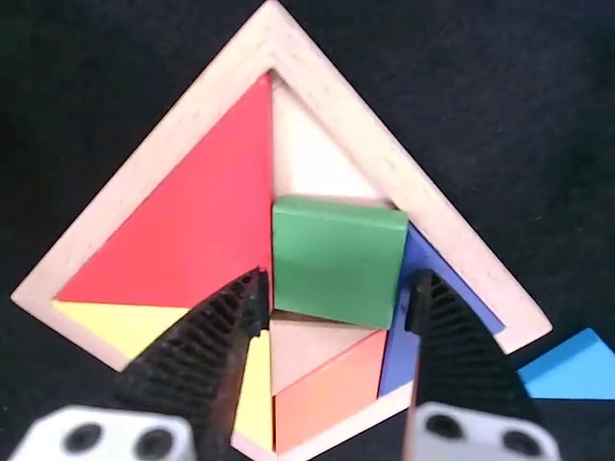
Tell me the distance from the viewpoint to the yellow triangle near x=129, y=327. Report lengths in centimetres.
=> ~15.2 centimetres.
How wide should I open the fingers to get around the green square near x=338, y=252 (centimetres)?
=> ~3.7 centimetres.
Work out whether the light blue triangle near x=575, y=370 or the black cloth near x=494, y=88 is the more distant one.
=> The light blue triangle.
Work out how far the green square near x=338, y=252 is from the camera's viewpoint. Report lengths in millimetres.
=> ~124 millimetres.
